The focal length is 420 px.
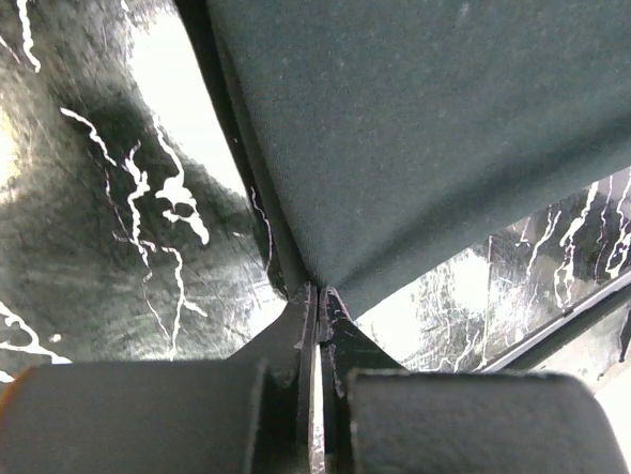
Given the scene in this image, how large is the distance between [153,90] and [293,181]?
0.172ft

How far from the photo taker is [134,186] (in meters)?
0.131

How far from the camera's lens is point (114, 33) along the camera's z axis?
0.370 feet

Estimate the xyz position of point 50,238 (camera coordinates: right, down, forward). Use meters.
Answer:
(-0.080, 0.000, 0.126)

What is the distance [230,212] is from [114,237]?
38 millimetres

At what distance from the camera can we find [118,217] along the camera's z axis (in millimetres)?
133

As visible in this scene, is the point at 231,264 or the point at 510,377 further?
the point at 231,264

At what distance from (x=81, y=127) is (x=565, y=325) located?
1.134 ft

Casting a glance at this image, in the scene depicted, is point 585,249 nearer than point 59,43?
No

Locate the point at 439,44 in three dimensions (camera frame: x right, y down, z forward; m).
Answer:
(0.044, -0.068, 0.147)

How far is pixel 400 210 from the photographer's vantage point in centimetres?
17.1

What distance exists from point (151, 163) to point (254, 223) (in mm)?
42

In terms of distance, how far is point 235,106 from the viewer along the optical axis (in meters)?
0.135

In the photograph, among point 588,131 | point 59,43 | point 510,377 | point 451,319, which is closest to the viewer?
point 510,377

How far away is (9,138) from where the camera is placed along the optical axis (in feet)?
0.366

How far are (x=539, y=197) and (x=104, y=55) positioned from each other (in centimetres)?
20.0

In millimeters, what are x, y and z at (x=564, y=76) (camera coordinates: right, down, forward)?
(110, -71, 182)

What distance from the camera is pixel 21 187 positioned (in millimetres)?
118

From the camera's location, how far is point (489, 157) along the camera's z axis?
0.183 m

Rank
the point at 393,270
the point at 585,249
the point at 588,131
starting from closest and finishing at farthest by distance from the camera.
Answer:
the point at 393,270
the point at 588,131
the point at 585,249

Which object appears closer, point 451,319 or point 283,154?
point 283,154

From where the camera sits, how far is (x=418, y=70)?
148mm

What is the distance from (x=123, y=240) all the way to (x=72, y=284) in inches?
0.84
